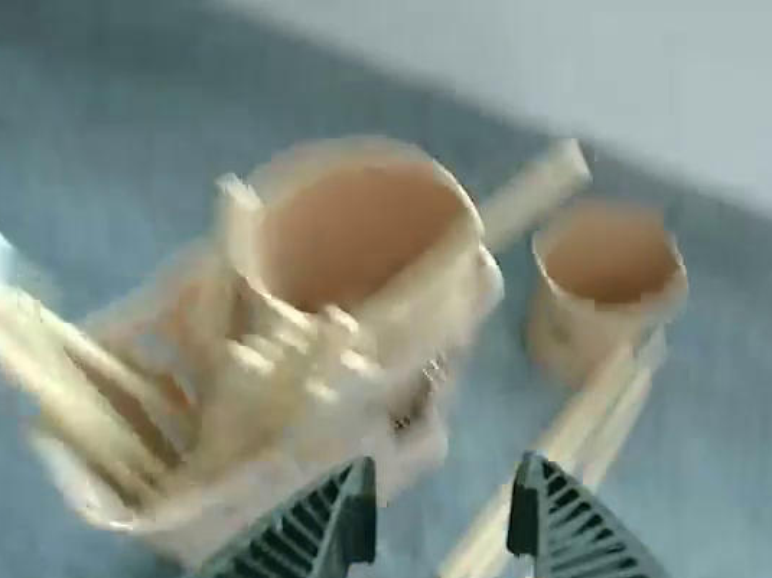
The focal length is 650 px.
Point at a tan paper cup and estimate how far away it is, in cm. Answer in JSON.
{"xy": [613, 284], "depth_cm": 39.0}
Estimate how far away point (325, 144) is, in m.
0.47
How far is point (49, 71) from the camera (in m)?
0.49
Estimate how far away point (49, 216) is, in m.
0.42
